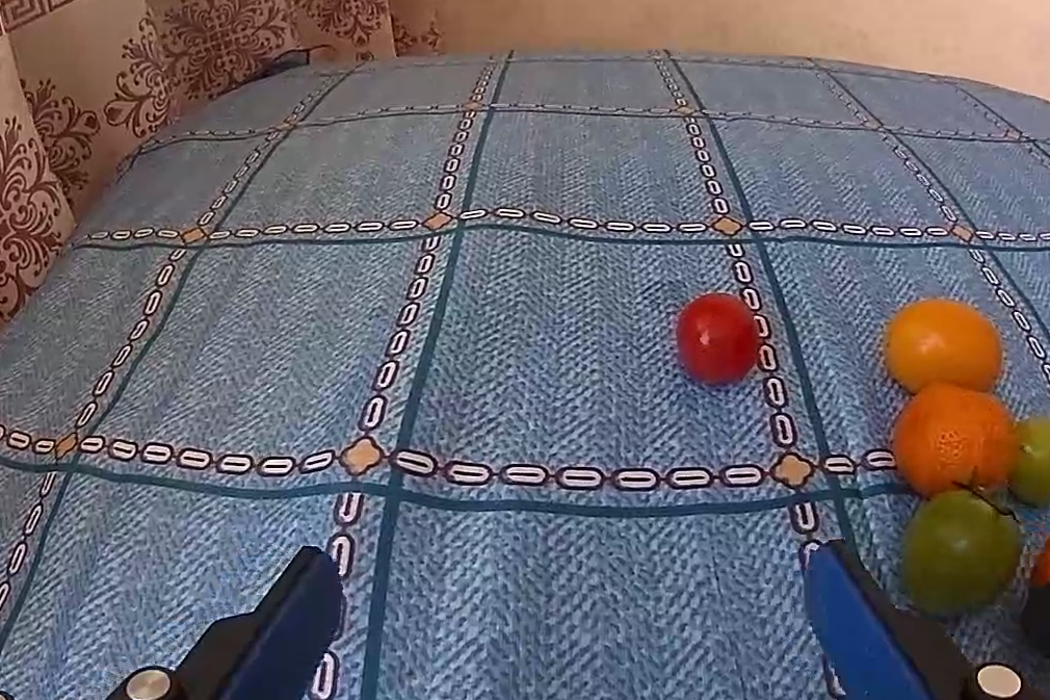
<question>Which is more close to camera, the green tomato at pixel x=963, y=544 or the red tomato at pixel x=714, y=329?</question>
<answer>green tomato</answer>
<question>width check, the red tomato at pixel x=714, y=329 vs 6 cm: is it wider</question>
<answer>Nope</answer>
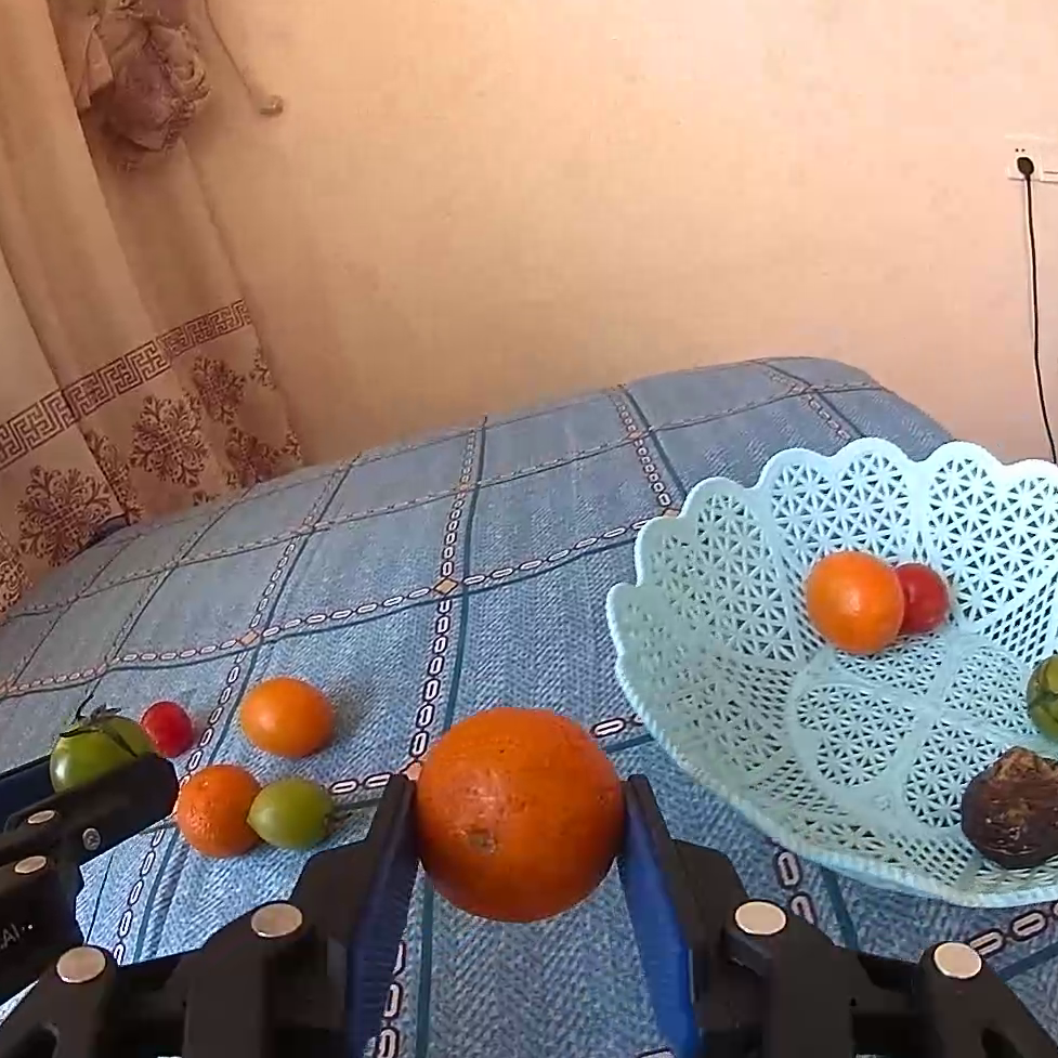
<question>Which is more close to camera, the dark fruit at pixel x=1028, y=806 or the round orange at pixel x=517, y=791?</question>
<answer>round orange</answer>
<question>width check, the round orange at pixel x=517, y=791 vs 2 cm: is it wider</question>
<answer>Yep</answer>
